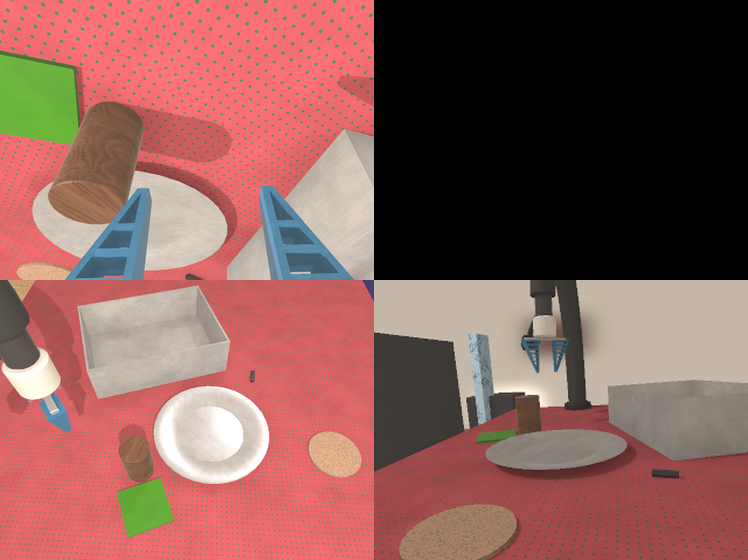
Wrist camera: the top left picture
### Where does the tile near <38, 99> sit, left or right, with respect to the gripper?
Left.

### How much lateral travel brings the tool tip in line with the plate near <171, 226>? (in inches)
1.6 in left.

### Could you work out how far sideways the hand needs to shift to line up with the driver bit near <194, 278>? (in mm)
15 mm left.

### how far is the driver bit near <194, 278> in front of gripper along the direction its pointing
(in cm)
Around 12.8 cm.

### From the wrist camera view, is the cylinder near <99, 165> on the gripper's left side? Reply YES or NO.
YES.

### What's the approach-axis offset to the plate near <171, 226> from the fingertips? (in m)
Around 0.129 m.

